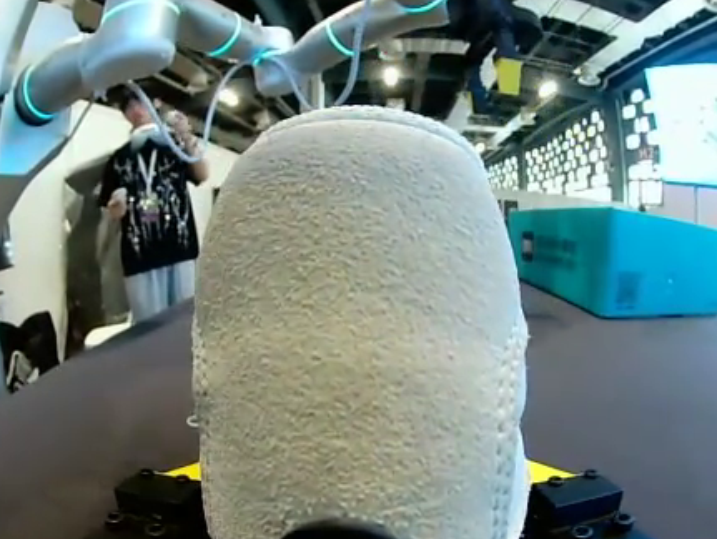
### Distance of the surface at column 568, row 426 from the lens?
15.8 centimeters

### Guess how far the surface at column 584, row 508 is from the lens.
5.3 centimeters

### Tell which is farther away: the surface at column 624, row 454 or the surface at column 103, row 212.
the surface at column 103, row 212

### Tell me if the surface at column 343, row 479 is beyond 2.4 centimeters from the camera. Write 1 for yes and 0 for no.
1

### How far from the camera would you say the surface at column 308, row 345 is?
5.4 centimeters

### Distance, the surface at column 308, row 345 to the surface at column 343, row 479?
2.2 centimeters

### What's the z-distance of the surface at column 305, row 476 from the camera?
4.8 centimeters

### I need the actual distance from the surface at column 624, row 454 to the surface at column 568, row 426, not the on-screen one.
4.1 centimeters

